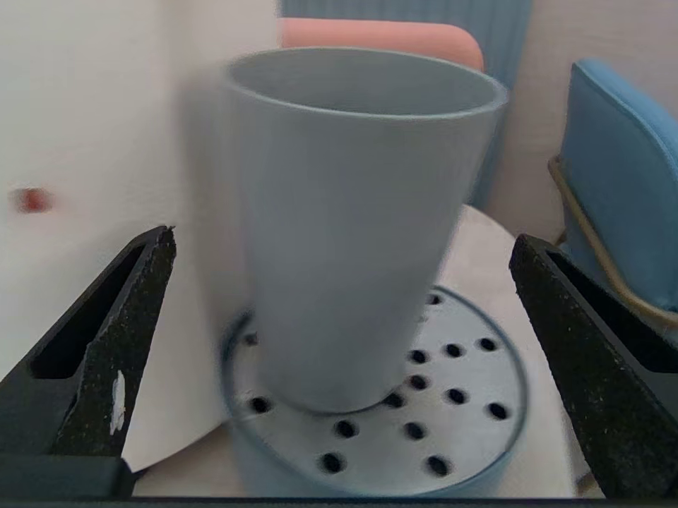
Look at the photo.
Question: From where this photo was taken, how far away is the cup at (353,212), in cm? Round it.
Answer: 12 cm

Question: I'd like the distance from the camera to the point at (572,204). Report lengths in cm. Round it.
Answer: 78 cm

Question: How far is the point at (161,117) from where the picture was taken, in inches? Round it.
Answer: 5 in

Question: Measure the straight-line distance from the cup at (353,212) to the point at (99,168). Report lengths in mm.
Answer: 72 mm

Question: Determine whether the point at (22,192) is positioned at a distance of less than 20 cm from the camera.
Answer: Yes

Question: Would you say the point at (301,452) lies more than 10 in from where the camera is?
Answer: No

